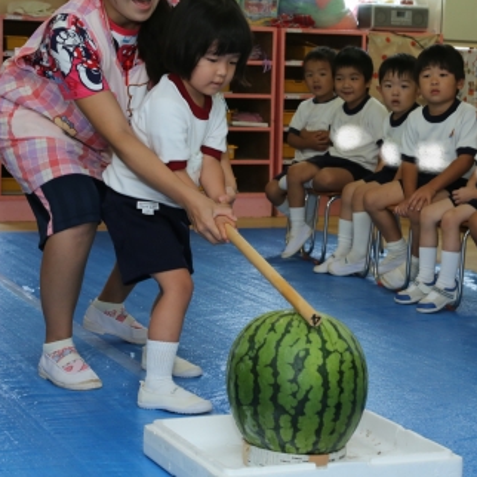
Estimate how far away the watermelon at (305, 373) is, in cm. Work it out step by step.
Edges: (294, 310), (294, 454)
Actual size ≈ 27.0 cm
Size in the image = 454 - 310 = 144 px
Focal length ≈ 1000 px
Depth = focal length × actual size / size in the image = 1000 × 27.0 / 144 = 187.5 cm
